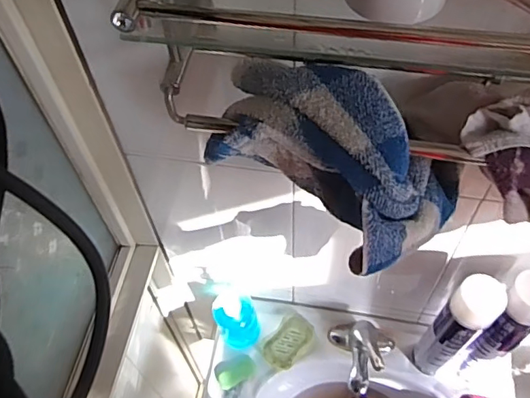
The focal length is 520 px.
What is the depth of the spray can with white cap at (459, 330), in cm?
83.5
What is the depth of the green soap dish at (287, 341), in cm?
102.6
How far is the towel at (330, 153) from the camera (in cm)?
49.1
